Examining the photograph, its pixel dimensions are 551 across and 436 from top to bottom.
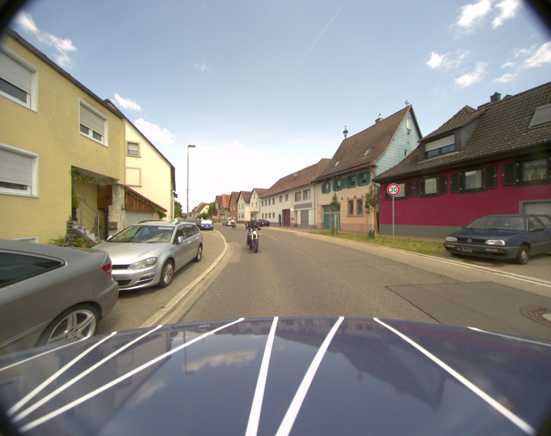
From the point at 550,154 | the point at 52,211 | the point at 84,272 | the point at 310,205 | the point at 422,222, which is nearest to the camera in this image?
the point at 84,272

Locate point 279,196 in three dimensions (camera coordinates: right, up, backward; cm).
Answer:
(58, 430, -3536)

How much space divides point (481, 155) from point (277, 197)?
2841 centimetres

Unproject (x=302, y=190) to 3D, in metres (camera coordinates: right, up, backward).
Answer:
(3.68, 4.33, -27.92)

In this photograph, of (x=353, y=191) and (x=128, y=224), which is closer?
(x=128, y=224)

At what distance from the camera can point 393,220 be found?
585 inches

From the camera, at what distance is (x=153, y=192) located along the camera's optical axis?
64.0 feet

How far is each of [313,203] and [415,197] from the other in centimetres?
1286

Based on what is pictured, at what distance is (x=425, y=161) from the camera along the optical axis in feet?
42.7

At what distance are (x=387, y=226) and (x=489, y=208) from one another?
5948 mm

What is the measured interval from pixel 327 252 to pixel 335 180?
14096 mm

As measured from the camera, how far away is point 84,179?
8.07m

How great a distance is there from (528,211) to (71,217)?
19627mm

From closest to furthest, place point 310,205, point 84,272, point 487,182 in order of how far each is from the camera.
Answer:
point 84,272 → point 487,182 → point 310,205

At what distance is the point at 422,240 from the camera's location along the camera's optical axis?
40.2ft

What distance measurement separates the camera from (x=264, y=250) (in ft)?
33.8

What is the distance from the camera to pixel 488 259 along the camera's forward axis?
563cm

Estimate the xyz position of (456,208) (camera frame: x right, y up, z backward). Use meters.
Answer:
(10.47, 0.65, -11.24)

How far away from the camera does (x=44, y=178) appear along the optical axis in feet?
21.3

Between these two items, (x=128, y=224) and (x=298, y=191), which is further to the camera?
(x=298, y=191)

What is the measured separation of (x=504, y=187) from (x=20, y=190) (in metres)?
19.6

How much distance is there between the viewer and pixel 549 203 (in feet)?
27.0
